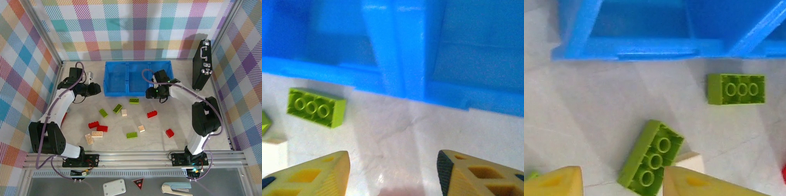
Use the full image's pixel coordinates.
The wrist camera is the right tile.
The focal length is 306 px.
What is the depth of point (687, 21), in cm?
30.5
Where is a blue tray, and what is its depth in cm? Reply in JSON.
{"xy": [609, 47], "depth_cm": 21.1}
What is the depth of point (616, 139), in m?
0.271
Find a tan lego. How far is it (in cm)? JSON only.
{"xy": [690, 159], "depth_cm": 28.6}
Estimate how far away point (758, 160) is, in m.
0.347
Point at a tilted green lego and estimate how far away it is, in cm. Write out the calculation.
Location: (650, 159)
Edges: (634, 191), (668, 126)
Span in pixels = sqrt((668 - 634)^2 + (191 - 126)^2) = 73 px
True span ≈ 6.2 cm
Distance = focal length * true span / span in pixels = 306 * 6.2 / 73 = 26.0 cm
